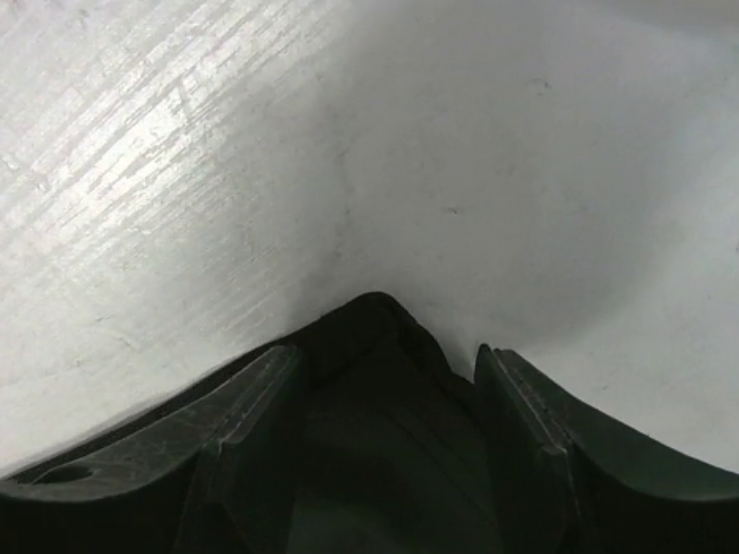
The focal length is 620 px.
Q: Next: the spot at (x=714, y=187) or the spot at (x=352, y=497), which is closer to the camera?
A: The spot at (x=714, y=187).
Q: What's the depth of the spot at (x=10, y=425) in this frame in inches?
A: 6.3 inches.
Q: Depth reading at the spot at (x=641, y=78) in inches?
A: 5.1 inches.
Q: Which is farther out, the spot at (x=439, y=171) or the spot at (x=117, y=458)?
A: The spot at (x=439, y=171).
Q: Less than 10 inches between the lens and the spot at (x=675, y=158)? (Y/N)
A: Y.
Q: Distance of the spot at (x=10, y=425) relative to the spot at (x=714, y=187) in inches?
A: 7.1 inches.
Q: Taking depth into account, what's the distance between the spot at (x=439, y=171) and the spot at (x=117, y=458) in inches?
A: 3.4 inches.
